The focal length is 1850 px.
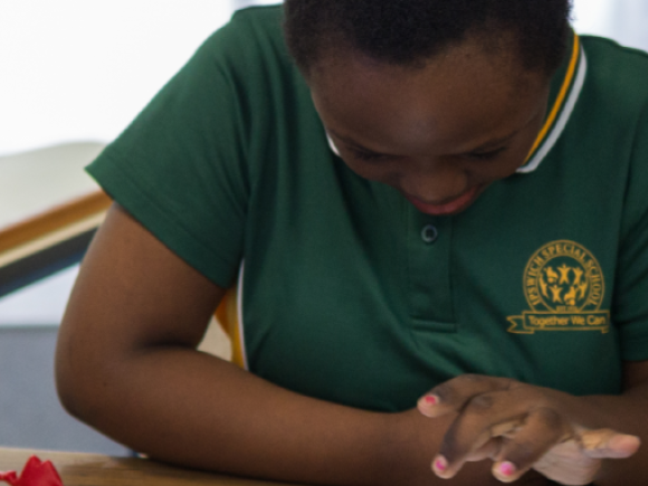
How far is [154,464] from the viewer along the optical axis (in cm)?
144

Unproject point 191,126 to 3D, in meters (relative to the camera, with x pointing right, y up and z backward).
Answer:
(-0.10, 0.09, -1.43)

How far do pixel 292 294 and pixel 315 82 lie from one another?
223 millimetres

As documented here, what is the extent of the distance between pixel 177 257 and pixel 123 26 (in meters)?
4.36

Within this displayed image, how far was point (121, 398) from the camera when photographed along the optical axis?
1419mm

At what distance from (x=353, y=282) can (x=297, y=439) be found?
0.14 meters

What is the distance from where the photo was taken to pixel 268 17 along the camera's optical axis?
1.47 meters

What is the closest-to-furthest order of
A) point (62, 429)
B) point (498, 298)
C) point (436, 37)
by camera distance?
point (436, 37) → point (498, 298) → point (62, 429)

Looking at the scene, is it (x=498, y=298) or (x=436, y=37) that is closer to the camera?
(x=436, y=37)

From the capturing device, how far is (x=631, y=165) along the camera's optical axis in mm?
1439

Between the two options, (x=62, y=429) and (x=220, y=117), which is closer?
(x=220, y=117)

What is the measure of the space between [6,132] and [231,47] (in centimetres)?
328

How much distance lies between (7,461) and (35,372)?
2.15 meters

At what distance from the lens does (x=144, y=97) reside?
16.6ft

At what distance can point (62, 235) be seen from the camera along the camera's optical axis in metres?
2.14

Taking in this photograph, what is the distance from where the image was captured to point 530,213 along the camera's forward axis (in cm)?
144

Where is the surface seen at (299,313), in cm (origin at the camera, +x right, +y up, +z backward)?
(-2, -6, -145)

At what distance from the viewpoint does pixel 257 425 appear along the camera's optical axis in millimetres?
1390

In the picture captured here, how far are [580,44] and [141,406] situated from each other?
1.46 ft

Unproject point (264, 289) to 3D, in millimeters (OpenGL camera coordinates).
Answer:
(-48, -37, -1463)

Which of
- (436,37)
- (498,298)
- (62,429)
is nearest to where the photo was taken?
(436,37)

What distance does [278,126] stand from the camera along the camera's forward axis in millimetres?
1443
